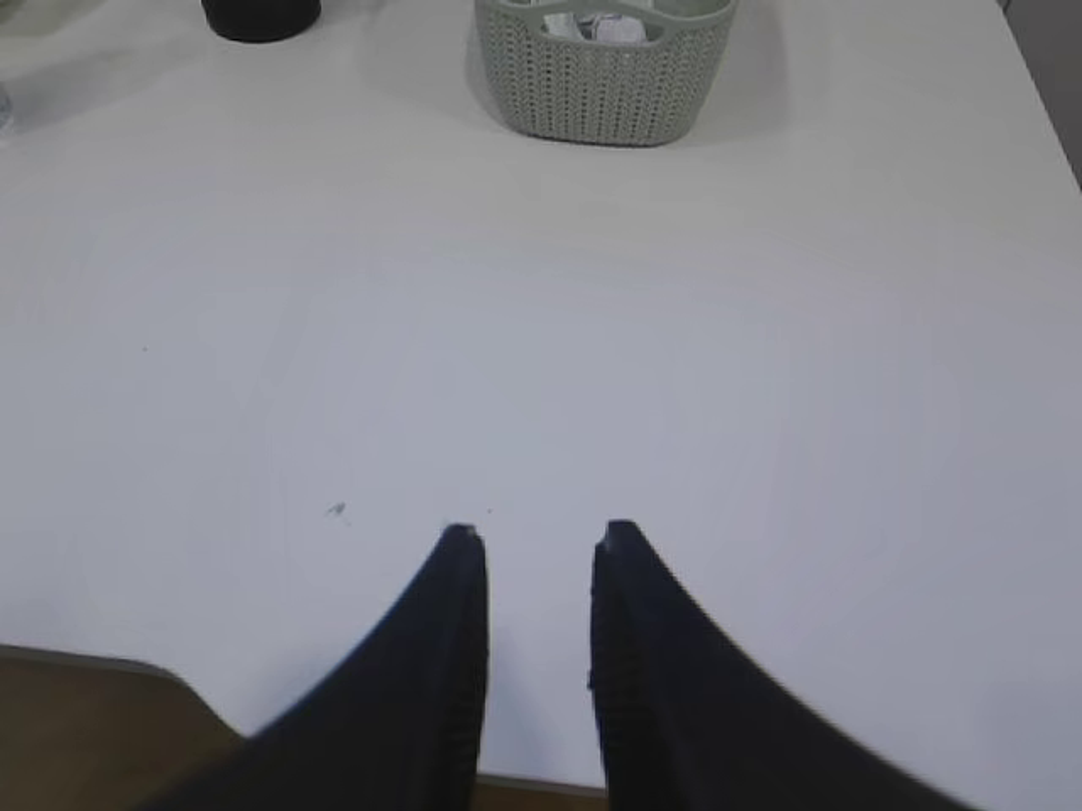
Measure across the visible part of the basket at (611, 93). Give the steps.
Physical size ≈ 13.2 cm
Opposite edges: (487, 73), (715, 73)
Size in pixels = 715 - 487 = 228 px
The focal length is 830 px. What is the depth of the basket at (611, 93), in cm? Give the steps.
Depth = focal length · physical size / size in pixels = 830 · 13.2 / 228 = 48.1 cm
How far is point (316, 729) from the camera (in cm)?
7.1
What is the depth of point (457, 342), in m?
0.418
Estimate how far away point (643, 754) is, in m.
0.079
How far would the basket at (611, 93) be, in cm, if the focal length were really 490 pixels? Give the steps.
Depth = focal length · physical size / size in pixels = 490 · 13.2 / 228 = 28.4 cm
